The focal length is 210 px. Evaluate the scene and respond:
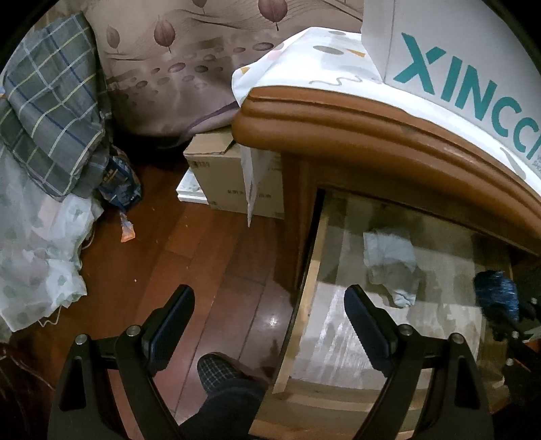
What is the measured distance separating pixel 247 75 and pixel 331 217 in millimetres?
306

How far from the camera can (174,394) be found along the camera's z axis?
39.0cm

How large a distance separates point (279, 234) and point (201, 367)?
41.9cm

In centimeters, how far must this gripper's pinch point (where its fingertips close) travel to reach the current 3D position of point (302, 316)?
7.9

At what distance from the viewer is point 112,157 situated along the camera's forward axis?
54.0cm

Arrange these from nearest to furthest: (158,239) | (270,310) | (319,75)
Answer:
(319,75) < (270,310) < (158,239)

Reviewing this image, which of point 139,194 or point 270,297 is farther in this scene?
point 139,194

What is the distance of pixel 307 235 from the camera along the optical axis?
0.26 metres

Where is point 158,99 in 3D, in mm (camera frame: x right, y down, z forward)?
(-332, -389, 464)

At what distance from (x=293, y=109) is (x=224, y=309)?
20.10 inches

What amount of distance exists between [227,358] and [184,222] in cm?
44.1

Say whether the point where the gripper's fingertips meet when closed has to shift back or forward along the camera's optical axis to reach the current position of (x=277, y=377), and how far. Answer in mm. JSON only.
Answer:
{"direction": "forward", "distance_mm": 27}

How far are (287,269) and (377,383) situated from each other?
38.2cm

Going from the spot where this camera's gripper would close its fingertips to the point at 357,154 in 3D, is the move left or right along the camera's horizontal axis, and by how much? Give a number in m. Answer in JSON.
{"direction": "right", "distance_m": 0.044}

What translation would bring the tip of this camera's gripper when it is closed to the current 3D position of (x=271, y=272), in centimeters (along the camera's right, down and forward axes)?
(0.4, 7.8, 41.7)

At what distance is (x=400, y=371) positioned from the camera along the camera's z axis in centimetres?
4.5

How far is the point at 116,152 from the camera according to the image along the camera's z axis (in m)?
0.59

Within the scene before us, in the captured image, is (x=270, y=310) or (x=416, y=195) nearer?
(x=416, y=195)

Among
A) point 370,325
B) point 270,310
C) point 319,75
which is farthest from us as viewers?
point 270,310

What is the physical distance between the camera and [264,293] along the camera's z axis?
20.49 inches

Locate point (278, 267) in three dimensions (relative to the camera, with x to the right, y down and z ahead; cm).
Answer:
(2.3, 10.0, 55.3)

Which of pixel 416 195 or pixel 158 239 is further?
pixel 158 239

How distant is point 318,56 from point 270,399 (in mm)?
304

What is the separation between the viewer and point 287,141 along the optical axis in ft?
0.33

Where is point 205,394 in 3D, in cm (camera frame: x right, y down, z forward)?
(-16.7, 42.5, 39.6)

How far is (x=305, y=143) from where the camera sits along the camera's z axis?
97 mm

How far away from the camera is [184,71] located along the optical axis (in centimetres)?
39.8
